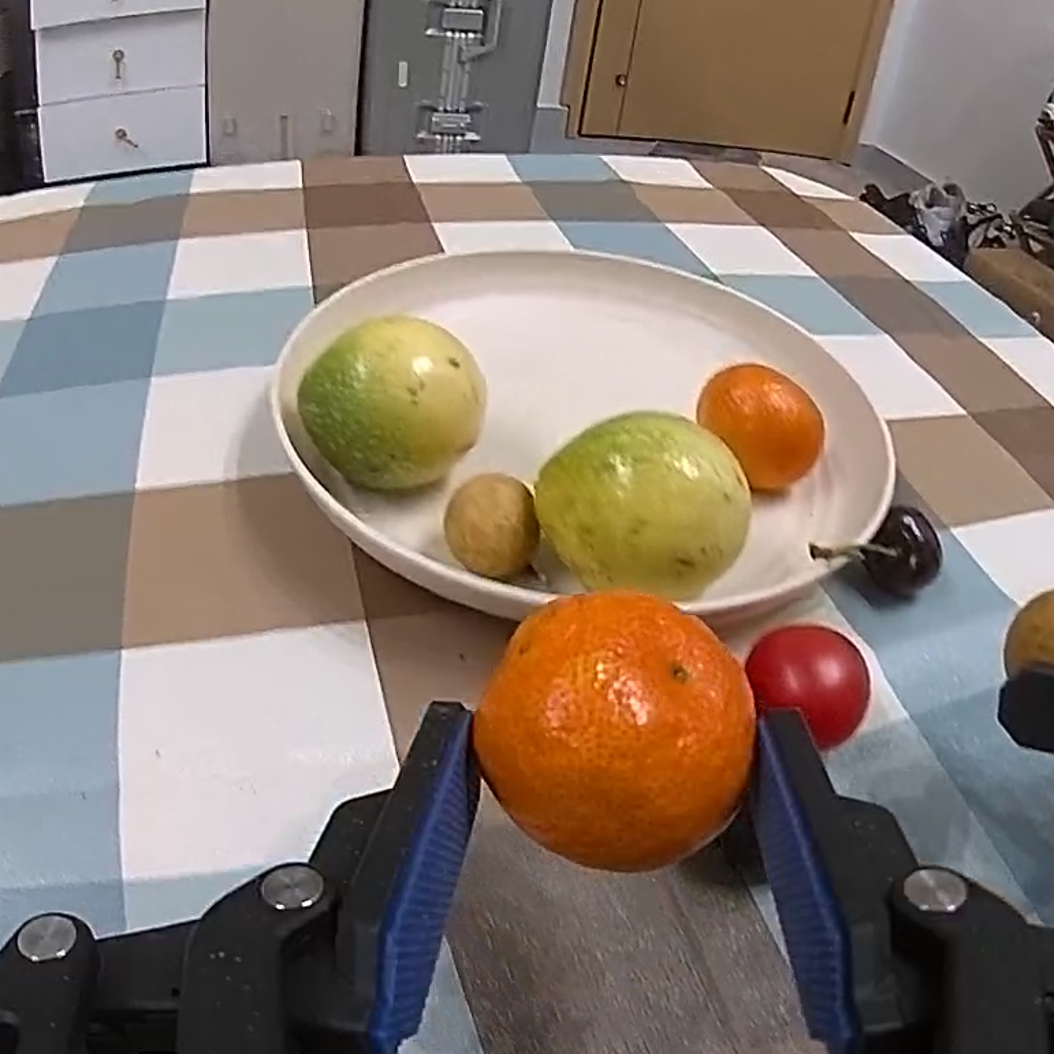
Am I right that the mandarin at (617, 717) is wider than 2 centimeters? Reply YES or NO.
YES.

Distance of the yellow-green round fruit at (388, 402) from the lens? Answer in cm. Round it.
Around 23 centimeters.

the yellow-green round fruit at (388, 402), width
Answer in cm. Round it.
Around 5 centimeters.

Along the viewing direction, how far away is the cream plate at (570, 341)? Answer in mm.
Around 347 millimeters.

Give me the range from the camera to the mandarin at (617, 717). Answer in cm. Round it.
Around 11 centimeters.

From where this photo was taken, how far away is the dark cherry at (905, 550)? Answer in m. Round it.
Around 0.25 meters.

